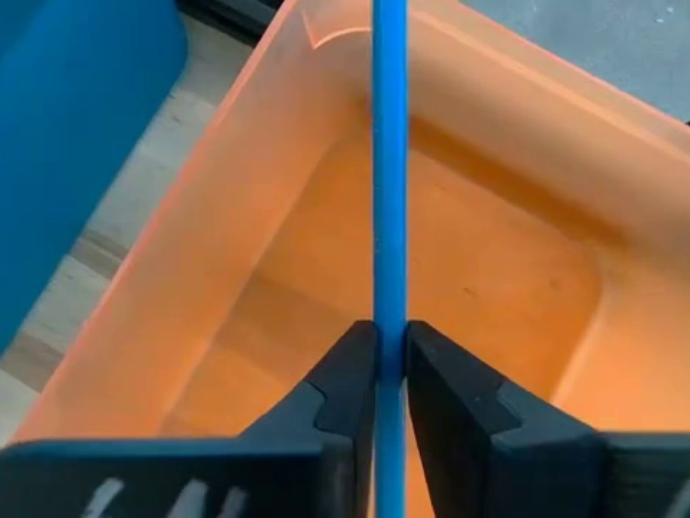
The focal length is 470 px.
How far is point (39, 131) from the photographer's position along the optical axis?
0.115m

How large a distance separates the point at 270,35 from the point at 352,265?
80mm

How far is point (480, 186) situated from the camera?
0.523 feet

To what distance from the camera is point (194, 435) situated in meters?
0.154

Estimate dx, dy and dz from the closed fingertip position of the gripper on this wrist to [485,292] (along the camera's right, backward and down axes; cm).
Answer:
(3.5, -4.8, -0.7)

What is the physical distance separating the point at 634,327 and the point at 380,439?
110 mm

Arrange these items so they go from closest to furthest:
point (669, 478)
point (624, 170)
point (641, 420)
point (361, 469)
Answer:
point (669, 478) < point (361, 469) < point (624, 170) < point (641, 420)

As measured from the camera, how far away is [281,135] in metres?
0.127

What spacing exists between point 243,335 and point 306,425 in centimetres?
10.0

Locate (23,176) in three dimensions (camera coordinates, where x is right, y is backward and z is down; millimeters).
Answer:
(-82, -118, -21)

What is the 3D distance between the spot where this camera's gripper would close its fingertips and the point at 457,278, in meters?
0.057

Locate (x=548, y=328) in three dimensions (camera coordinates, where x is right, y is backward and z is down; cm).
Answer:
(6.9, -15.6, 2.4)

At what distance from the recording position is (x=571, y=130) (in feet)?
0.396

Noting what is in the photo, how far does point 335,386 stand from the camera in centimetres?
7.2

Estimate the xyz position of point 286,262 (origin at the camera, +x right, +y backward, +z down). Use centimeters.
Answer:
(-2.0, -15.8, 0.1)

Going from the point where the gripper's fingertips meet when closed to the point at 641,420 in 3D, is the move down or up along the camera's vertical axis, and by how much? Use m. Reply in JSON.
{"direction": "down", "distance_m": 0.036}

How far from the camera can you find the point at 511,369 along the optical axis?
6.10 inches

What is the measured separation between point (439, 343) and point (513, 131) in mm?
75

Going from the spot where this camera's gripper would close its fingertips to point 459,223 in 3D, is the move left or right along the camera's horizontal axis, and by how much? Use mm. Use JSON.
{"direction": "right", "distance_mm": 27}

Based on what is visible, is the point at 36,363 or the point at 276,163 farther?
the point at 36,363

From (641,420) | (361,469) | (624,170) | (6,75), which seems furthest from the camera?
(641,420)

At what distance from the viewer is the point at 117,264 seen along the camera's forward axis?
6.26 inches

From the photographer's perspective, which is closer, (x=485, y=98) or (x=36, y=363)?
(x=485, y=98)

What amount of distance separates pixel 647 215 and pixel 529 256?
0.124 feet

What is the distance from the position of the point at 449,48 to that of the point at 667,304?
0.112 meters

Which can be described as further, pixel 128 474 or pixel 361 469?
pixel 361 469

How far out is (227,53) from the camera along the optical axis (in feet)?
0.543
